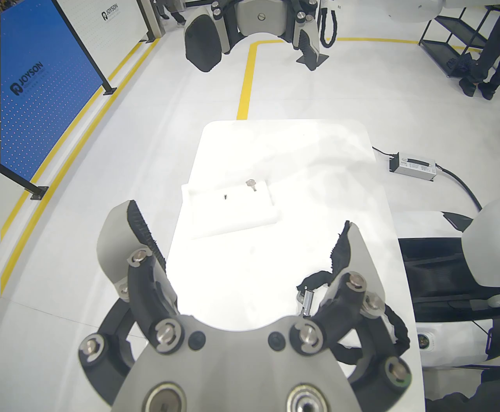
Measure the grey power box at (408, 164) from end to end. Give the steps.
Physical span ≈ 29.2 cm
Endpoints: (390, 160), (436, 171)
Span in pixels = √((436 − 390)² + (171 − 160)²) = 47 px
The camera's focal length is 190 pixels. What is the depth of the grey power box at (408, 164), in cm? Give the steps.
Depth = focal length × physical span ÷ span in pixels = 190 × 29.2 ÷ 47 = 118.0 cm
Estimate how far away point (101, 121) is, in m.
2.00
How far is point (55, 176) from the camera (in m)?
1.66
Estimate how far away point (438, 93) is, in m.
1.60
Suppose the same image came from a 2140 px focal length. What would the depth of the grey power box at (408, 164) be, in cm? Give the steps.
Depth = focal length × physical span ÷ span in pixels = 2140 × 29.2 ÷ 47 = 1329.5 cm
